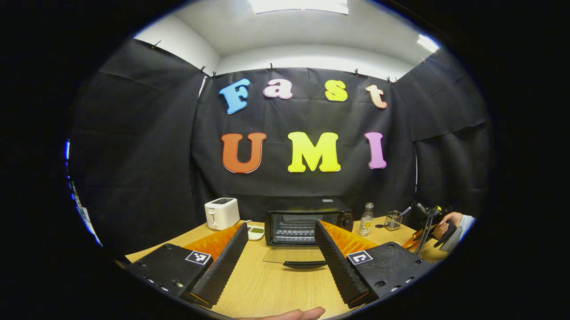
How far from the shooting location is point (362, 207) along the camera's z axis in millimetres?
777

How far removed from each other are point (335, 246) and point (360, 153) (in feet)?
2.872

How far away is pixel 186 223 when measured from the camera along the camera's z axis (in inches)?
28.15

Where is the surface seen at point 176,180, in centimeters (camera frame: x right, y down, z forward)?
(-66.9, 12.4, 70.8)

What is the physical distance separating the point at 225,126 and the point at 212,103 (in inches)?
10.51

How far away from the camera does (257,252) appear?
0.431 metres

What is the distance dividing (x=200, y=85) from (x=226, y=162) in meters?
0.766

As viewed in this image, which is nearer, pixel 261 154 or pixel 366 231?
pixel 366 231

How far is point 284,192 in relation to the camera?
0.840m

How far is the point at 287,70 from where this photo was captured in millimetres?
952

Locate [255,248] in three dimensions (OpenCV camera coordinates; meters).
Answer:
(-0.107, 0.386, 0.464)

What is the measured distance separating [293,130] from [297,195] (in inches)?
18.52

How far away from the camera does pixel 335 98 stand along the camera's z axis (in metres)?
0.915

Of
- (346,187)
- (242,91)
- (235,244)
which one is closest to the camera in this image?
(235,244)

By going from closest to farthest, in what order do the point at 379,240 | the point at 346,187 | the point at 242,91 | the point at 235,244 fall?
the point at 235,244 → the point at 379,240 → the point at 346,187 → the point at 242,91

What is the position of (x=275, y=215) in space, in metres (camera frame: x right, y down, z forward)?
(-0.028, 0.229, 0.508)

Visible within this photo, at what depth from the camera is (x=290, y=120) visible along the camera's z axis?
0.910 meters

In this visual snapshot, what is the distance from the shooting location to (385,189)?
76.0 cm

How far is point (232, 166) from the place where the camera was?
882mm

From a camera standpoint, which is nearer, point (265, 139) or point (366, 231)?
point (366, 231)

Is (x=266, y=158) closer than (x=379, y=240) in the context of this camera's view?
No

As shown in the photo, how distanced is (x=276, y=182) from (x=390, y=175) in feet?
2.555
